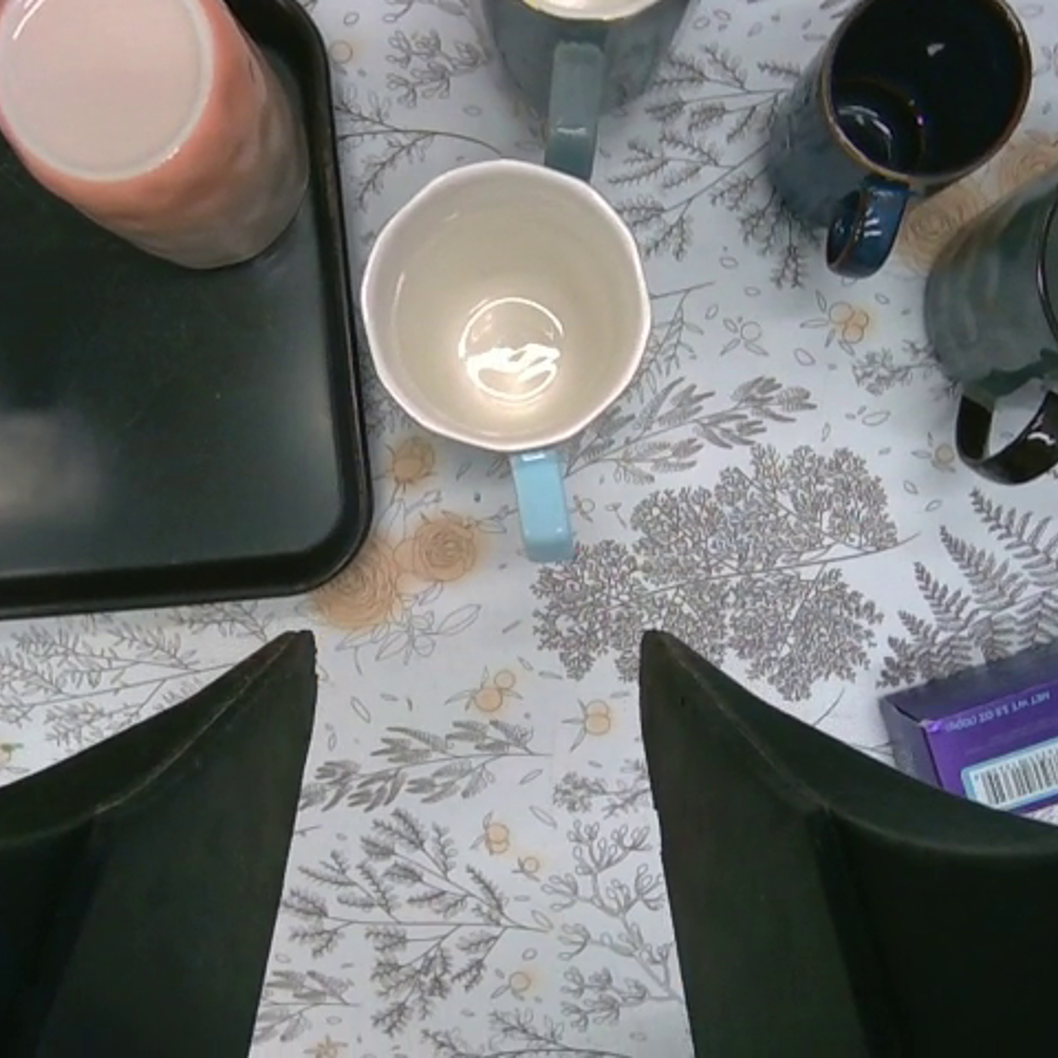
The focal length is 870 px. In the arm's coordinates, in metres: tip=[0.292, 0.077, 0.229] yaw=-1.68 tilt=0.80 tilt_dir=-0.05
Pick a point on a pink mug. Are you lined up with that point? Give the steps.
Pink mug: at (142, 109)
Where the gripper would land, going straight down: (514, 547)
Gap right in the image ≈ -0.114 m
Gap up in the image ≈ 0.144 m
Image right, in the arm's axes = (cos(yaw), sin(yaw)) = (cos(-1.68), sin(-1.68)) = (-0.109, -0.994)
Image up, in the arm's axes = (-sin(yaw), cos(yaw)) = (0.994, -0.109)
Move = gap right × image right + gap up × image up = -0.114 × (-0.109, -0.994) + 0.144 × (0.994, -0.109) = (0.156, 0.098) m
Target = tip + move = (0.292, 0.077) + (0.156, 0.098) = (0.448, 0.175) m
Length of the move = √(0.156² + 0.098²) = 0.184 m
Lined up (within 0.02 m)? 0.184 ≥ 0.02, so no
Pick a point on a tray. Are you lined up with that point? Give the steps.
Tray: at (38, 419)
Where the gripper would land, going straight down: (514, 547)
Gap right in the image ≈ -0.205 m
Gap up in the image ≈ 0.054 m
Image right, in the arm's axes = (cos(yaw), sin(yaw)) = (cos(-1.68), sin(-1.68)) = (-0.109, -0.994)
Image up, in the arm's axes = (-sin(yaw), cos(yaw)) = (0.994, -0.109)
Move = gap right × image right + gap up × image up = -0.205 × (-0.109, -0.994) + 0.054 × (0.994, -0.109) = (0.076, 0.198) m
Target = tip + move = (0.292, 0.077) + (0.076, 0.198) = (0.368, 0.275) m
Length of the move = √(0.076² + 0.198²) = 0.212 m
Lined up (within 0.02 m)? 0.212 ≥ 0.02, so no
